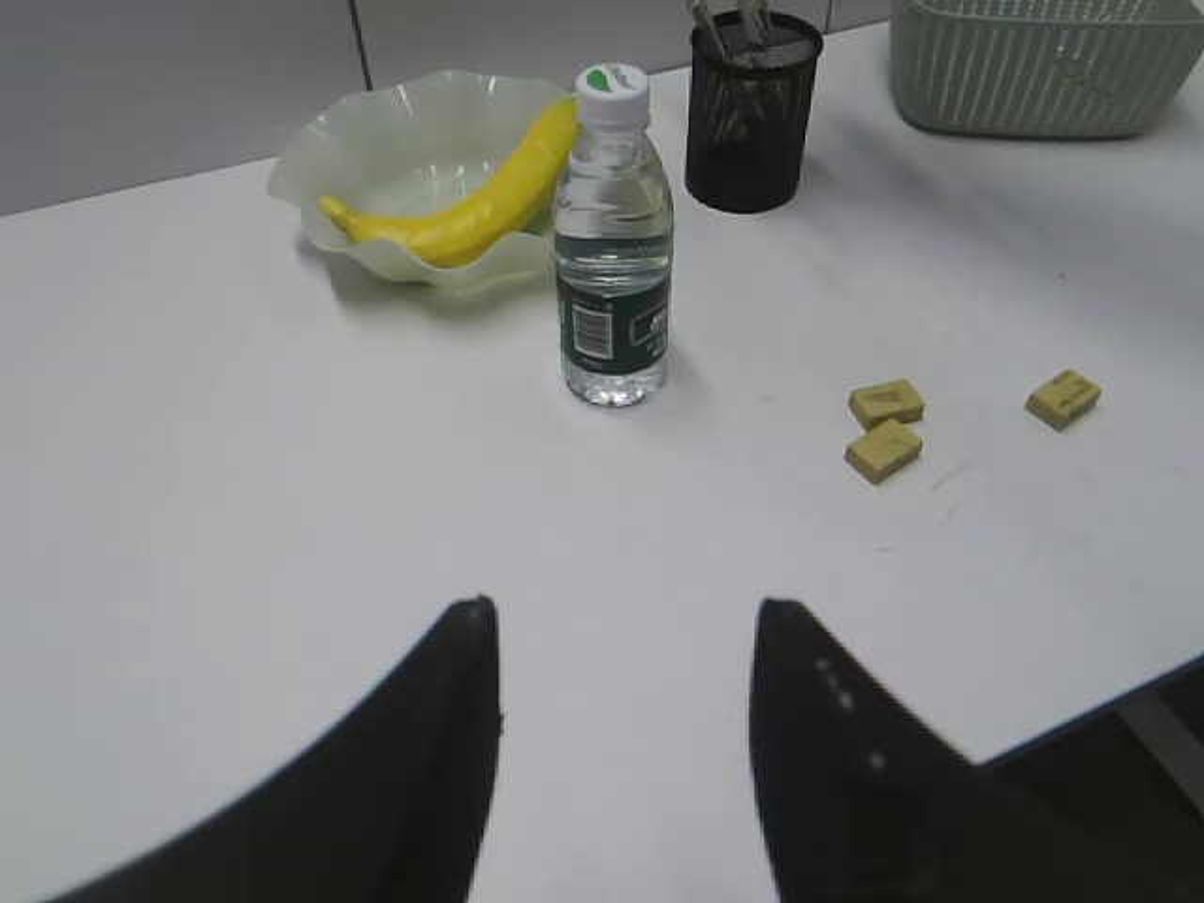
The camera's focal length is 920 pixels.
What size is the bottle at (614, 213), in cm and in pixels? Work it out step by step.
Actual size ≈ 17.0 cm
Opposite edges: (614, 64), (614, 405)
Apparent size = 405 − 64 = 341 px
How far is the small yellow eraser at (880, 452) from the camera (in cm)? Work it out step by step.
Actual size ≈ 3.4 cm
Opposite edges: (856, 468), (911, 433)
Apparent size = √((911 − 856)² + (468 − 433)²) = 65 px
Distance from the camera = focal length × actual size / apparent size = 920 × 3.4 / 65 = 48.1 cm
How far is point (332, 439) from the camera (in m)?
0.480
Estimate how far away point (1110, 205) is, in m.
0.614
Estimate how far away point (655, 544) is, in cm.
43.1
